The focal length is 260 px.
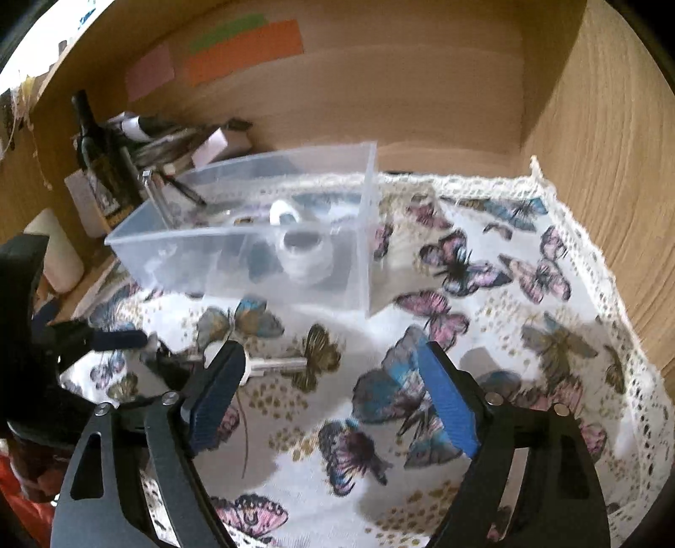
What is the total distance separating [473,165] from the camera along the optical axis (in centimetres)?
32.8

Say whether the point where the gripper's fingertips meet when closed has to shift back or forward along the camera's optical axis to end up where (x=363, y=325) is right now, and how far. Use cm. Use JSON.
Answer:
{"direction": "forward", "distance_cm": 4.7}

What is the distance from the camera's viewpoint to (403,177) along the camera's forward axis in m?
0.314

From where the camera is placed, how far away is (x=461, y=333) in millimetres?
157

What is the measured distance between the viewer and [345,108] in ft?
1.044

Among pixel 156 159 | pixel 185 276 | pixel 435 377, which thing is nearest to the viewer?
pixel 435 377

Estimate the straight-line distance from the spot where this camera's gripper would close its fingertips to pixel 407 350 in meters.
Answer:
0.056

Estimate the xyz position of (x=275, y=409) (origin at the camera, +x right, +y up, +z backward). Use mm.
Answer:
(-33, -77, -139)

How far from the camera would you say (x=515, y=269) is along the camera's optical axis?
0.184 m

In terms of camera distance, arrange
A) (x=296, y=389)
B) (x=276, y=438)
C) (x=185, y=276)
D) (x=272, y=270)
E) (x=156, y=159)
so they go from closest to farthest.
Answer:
(x=276, y=438), (x=296, y=389), (x=272, y=270), (x=185, y=276), (x=156, y=159)

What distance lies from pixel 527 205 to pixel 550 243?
0.215 feet

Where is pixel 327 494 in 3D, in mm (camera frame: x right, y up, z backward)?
(-2, -109, -99)

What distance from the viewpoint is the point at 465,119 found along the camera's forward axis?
284 mm

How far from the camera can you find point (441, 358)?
3.68 inches

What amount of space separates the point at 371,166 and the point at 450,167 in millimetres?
232

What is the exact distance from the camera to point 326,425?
0.425 feet

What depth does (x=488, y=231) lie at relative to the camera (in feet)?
0.739

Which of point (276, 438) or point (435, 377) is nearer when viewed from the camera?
point (435, 377)

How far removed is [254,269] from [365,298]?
3.10 inches

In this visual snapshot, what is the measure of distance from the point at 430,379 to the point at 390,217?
200 mm

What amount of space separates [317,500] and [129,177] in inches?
18.40

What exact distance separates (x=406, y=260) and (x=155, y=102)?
531 mm

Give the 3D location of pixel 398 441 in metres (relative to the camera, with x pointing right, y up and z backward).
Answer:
(0.036, -0.086, -0.116)

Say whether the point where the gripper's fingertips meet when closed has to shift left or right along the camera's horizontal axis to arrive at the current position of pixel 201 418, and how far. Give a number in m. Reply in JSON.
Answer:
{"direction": "left", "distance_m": 0.041}

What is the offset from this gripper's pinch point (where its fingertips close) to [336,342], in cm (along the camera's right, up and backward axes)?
(0.2, -0.5, -4.0)

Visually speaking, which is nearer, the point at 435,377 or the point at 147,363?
the point at 435,377

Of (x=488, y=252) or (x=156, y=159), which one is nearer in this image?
(x=488, y=252)
